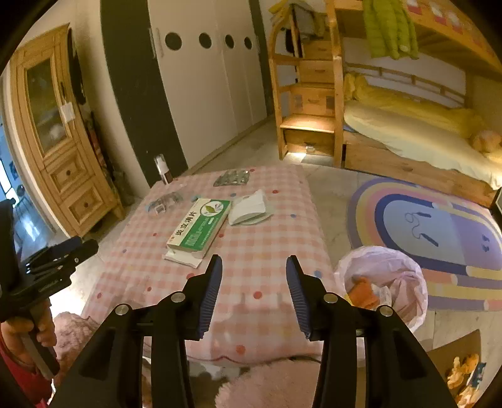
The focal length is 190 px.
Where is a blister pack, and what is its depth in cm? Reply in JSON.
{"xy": [232, 179], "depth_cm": 48.8}
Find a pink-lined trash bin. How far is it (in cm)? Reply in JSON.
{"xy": [386, 282], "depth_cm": 44.8}
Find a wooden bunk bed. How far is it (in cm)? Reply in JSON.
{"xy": [408, 132], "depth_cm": 85.8}
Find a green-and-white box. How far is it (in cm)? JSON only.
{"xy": [201, 228], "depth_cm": 34.0}
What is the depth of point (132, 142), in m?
0.960
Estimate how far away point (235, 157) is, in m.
1.647
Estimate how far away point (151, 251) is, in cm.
34.6
